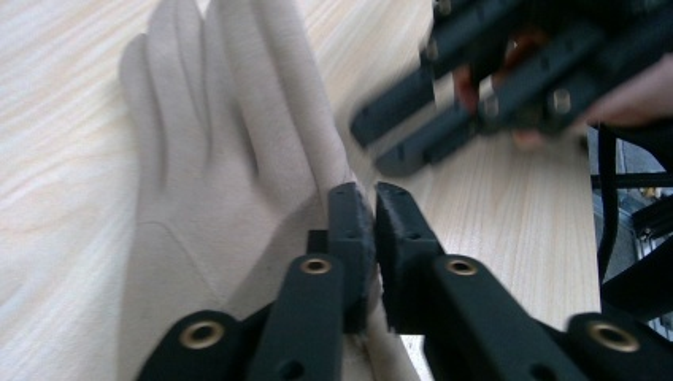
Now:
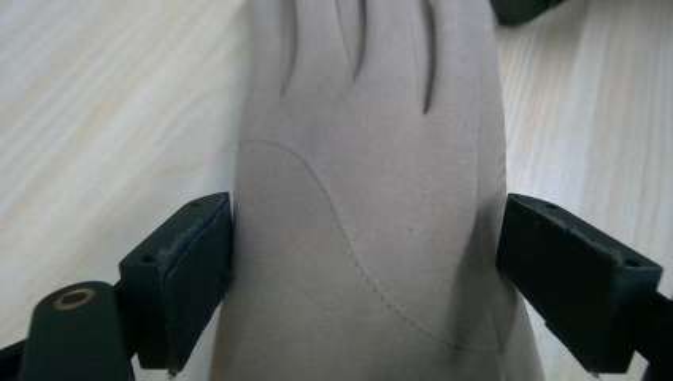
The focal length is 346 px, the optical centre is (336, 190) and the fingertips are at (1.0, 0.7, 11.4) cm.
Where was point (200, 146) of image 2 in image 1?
[45, 210]
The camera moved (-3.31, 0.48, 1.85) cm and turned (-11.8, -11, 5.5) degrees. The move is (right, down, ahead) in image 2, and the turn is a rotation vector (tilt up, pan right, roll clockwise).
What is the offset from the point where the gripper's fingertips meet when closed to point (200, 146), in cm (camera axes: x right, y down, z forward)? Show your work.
Same point in image 1: (45, 210)
Lens distortion: small
With the camera's turn undone = (45, 210) rotated by (11.8, 11, -5.5) degrees = (143, 162)
Disparity in x = 143 - 200 = -57 px
Pixels from centre = 143 - 336 = -193 px
Depth = (focal length · move right - pixels from centre · move ahead) / disparity = (346 · (-3.31) - (-193) · 1.85) / (-57) = (-1145.26 - (-357.05)) / (-57) = -788.21 / (-57) = 13.8 cm
Right of the camera = (x - centre x) · depth / focal length = (200 - 336) · 13.8 / 346 = -5.4 cm
Down from the camera = (y - centre y) · depth / focal length = (146 - 190) · 13.8 / 346 = -1.8 cm
From the fingertips = (right, down, depth) - fingertips = (-5.4, -1.8, 13.8) - (1.0, 0.7, 11.4) = (-6.4, -2.5, 2.4) cm
Between the fingers? no
